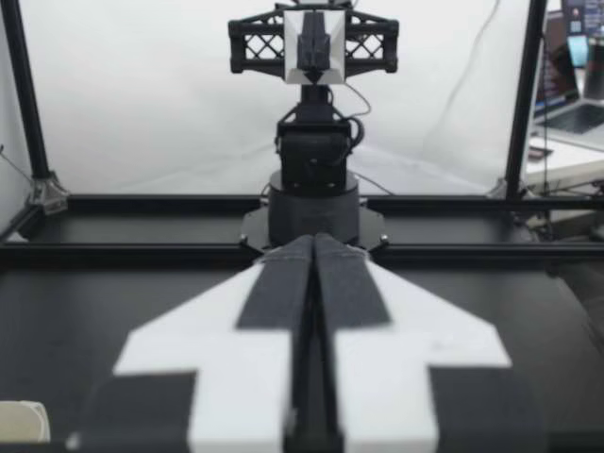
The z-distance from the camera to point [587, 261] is 0.786 m.
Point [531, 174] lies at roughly 1.015 m from the camera.
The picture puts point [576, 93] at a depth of 1.554 m.
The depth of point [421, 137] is 0.961 m.
